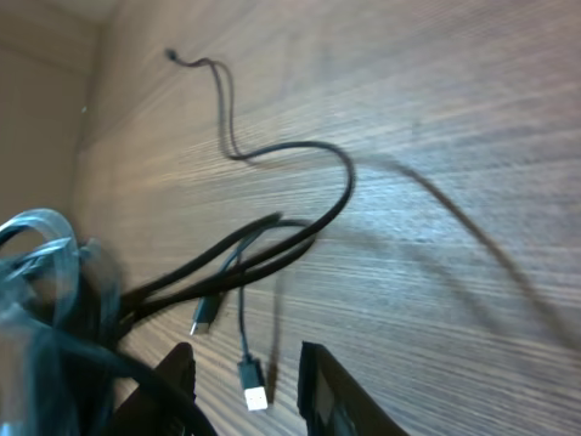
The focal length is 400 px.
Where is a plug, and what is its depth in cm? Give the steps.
Position in the image: (249, 368)
Endpoints: (246, 356), (258, 409)
Apparent size = sqrt((258 - 246)^2 + (409 - 356)^2) = 54 px
Real size: about 3.2 cm
Distance = focal length * real size / apparent size = 400 * 3.2 / 54 = 23.7 cm
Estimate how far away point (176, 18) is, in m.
0.46
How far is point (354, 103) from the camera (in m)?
0.22
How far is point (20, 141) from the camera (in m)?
0.70
